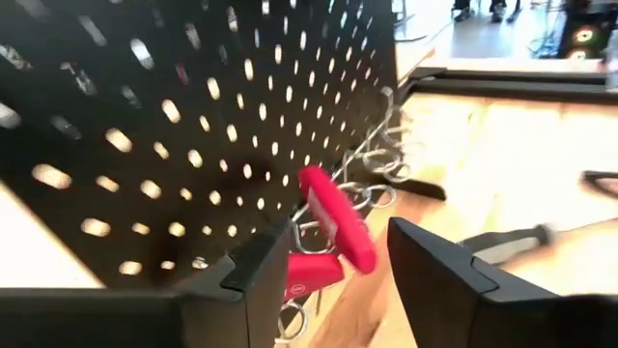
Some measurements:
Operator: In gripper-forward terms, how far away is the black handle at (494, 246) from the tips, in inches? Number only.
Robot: 5
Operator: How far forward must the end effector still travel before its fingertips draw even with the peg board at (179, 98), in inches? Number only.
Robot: 2
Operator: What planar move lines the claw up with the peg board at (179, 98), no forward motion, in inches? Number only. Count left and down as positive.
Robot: [3, -2]
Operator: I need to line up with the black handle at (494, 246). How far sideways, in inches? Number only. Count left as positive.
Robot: -6
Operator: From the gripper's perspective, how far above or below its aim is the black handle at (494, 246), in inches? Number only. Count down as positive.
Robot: 4
